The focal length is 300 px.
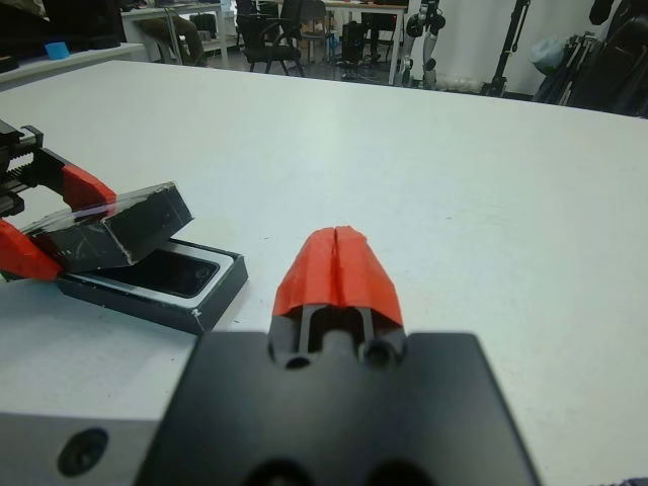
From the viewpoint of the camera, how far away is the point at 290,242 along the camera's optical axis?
22.4 centimetres

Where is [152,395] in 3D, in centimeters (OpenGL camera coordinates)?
(-8.4, -6.2, -14.0)

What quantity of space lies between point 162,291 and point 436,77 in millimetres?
3143

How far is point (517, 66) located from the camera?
2428 mm

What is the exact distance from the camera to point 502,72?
233.8 centimetres

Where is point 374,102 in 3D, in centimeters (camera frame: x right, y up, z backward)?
(6.6, 26.0, -49.2)

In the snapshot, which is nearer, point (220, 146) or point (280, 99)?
point (220, 146)

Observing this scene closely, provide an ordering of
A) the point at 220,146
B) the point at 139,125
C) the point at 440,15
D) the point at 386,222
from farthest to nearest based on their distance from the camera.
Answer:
the point at 440,15
the point at 139,125
the point at 220,146
the point at 386,222

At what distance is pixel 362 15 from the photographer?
9.680 feet

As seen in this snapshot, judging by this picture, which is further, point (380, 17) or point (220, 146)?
point (380, 17)

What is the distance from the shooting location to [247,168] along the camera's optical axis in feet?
1.029

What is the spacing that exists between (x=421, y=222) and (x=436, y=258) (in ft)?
0.146

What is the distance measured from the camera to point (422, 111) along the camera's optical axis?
0.462m

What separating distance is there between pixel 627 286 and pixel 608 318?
4.1 cm

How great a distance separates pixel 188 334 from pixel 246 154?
9.35 inches

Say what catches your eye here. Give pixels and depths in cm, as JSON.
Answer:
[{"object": "box", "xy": [220, 294], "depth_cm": 16.7}, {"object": "lid", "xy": [122, 228], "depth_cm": 14.4}]

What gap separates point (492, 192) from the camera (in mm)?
282

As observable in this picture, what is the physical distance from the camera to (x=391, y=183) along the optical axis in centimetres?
29.2
